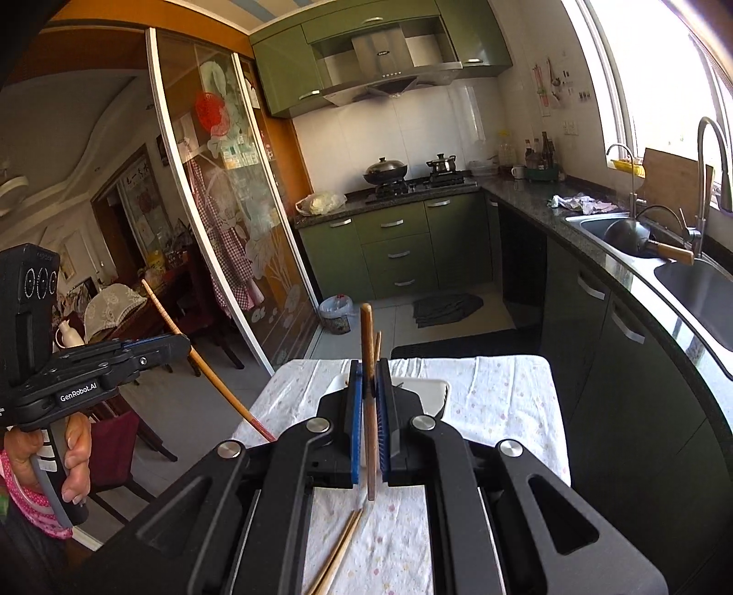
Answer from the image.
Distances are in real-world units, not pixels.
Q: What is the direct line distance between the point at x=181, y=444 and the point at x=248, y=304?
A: about 1.11 m
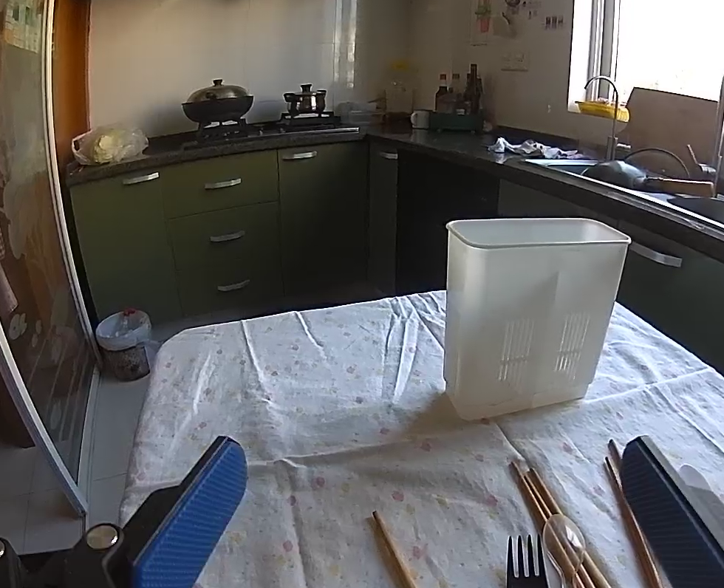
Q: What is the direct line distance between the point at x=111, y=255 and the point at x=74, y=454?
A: about 0.83 m
